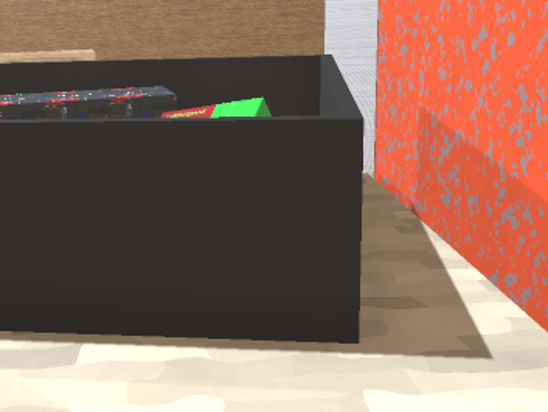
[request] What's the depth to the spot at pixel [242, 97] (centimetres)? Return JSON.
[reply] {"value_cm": 78.8}
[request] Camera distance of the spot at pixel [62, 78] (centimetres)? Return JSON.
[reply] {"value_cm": 78.8}
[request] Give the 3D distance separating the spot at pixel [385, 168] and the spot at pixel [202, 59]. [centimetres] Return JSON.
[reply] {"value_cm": 26.5}
